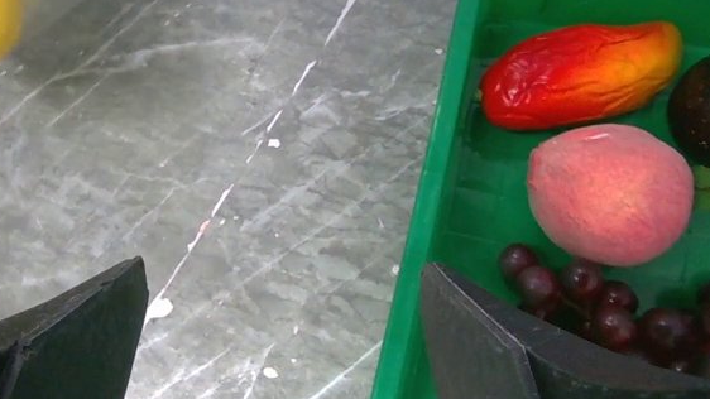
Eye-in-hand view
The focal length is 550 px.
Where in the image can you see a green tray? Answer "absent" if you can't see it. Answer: <447, 157>
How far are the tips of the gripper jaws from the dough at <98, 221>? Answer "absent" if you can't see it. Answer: absent
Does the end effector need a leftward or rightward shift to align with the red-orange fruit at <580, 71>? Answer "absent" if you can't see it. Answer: Right for the red-orange fruit at <580, 71>.
